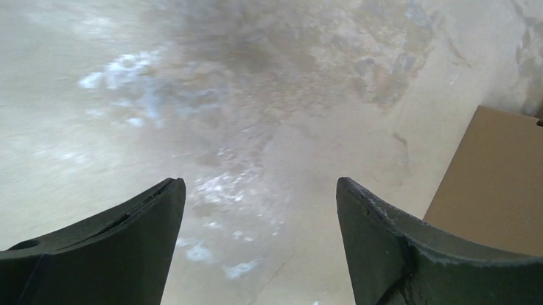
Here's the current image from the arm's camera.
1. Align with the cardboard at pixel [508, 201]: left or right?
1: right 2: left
1
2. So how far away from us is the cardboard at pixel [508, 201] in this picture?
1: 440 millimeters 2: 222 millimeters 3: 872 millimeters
2
